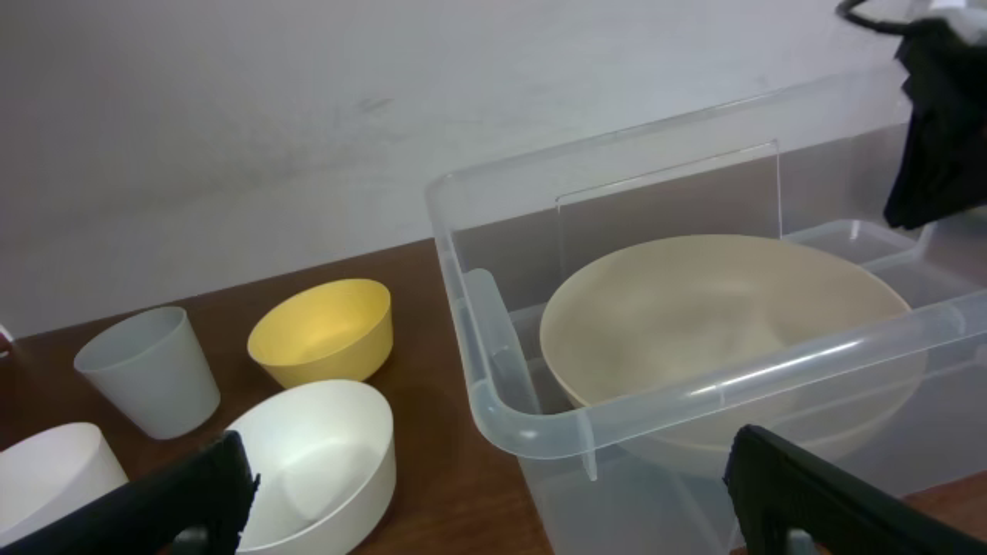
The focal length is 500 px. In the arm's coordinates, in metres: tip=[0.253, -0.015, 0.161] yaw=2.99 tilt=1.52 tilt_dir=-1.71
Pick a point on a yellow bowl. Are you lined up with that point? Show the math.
Yellow bowl: pixel (324, 336)
Where the gripper would land if lowered vertically: below the picture
Gap right in the picture ~ -0.185 m
Gap up in the picture ~ 0.297 m
Picture right, in the arm's axes = (cos(yaw), sin(yaw)) = (cos(2.99), sin(2.99)) = (-0.989, 0.151)
Picture up, in the arm's axes = (-sin(yaw), cos(yaw)) = (-0.151, -0.989)
Move = gap right * picture right + gap up * picture up = -0.185 * (-0.989, 0.151) + 0.297 * (-0.151, -0.989) = (0.138, -0.322) m
New position = tip + move = (0.253, -0.015) + (0.138, -0.322) = (0.391, -0.337) m
Length of the move = sqrt(0.138**2 + (-0.322)**2) = 0.350 m
Lined up (within 0.02 m)? 0.350 >= 0.02, so no
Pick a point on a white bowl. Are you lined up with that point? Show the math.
White bowl: pixel (316, 432)
Where the gripper would land if lowered vertically: below the picture
Gap right in the picture ~ -0.153 m
Gap up in the picture ~ 0.179 m
Picture right, in the arm's axes = (cos(yaw), sin(yaw)) = (cos(2.99), sin(2.99)) = (-0.989, 0.151)
Picture up, in the arm's axes = (-sin(yaw), cos(yaw)) = (-0.151, -0.989)
Move = gap right * picture right + gap up * picture up = -0.153 * (-0.989, 0.151) + 0.179 * (-0.151, -0.989) = (0.124, -0.200) m
New position = tip + move = (0.253, -0.015) + (0.124, -0.200) = (0.377, -0.215) m
Length of the move = sqrt(0.124**2 + (-0.200)**2) = 0.235 m
Lined up (within 0.02 m)? 0.235 >= 0.02, so no
